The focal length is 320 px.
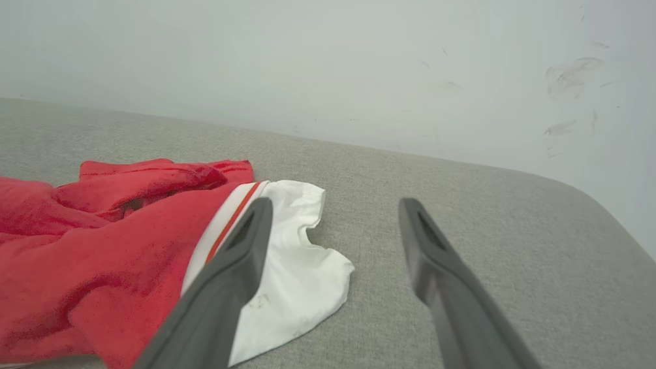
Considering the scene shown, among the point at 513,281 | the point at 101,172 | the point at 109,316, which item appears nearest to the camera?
the point at 109,316

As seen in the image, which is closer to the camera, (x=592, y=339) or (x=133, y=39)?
(x=592, y=339)

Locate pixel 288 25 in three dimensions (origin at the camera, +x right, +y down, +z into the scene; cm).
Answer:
(-6.6, -27.0, 54.1)

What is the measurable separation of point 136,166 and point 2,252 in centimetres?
13.1

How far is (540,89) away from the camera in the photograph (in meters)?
0.527

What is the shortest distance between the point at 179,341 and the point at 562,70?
25.42 inches

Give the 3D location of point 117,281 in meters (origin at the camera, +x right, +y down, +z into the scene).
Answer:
(-0.115, 0.053, 0.172)

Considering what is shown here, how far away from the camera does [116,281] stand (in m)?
0.172

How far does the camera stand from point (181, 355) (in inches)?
2.36

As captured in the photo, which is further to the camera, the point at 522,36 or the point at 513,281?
the point at 522,36

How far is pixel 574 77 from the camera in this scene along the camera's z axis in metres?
0.509

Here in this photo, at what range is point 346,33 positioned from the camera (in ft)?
1.749

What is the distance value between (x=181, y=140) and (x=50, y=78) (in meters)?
0.505

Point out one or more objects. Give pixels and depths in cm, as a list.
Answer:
- scuffed white wall [373,42]: 53.4 cm

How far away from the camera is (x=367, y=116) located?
598 millimetres

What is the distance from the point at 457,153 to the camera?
1.984 feet

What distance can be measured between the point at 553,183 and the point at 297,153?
1.181 ft

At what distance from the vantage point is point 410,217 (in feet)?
0.314
